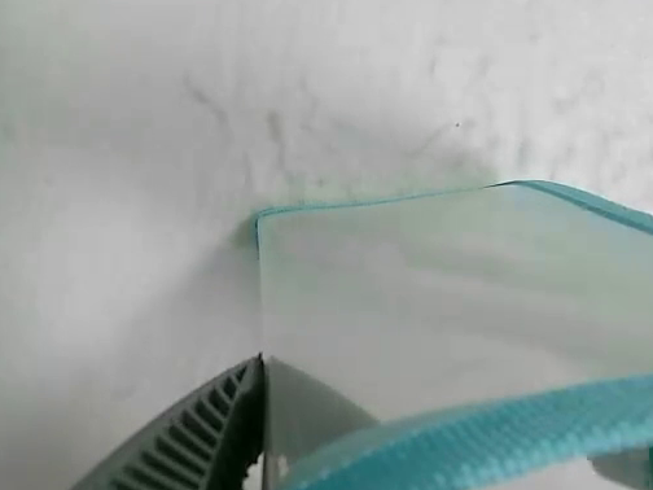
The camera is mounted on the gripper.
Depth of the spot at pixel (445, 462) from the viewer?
8.0 centimeters.
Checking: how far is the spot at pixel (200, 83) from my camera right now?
26.3 centimeters.
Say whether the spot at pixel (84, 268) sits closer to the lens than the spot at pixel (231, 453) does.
No.
